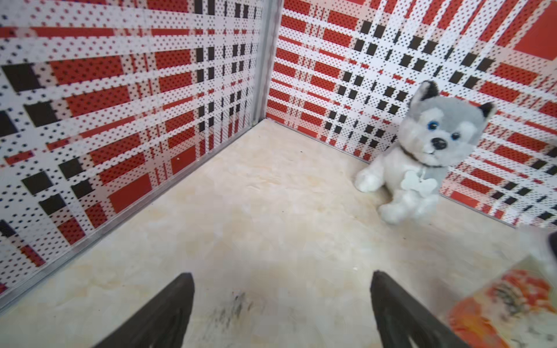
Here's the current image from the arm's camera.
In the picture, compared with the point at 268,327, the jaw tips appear higher.
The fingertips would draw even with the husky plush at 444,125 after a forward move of 10 inches.
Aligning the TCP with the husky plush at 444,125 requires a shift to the right.
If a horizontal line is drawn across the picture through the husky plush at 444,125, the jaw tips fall below it.
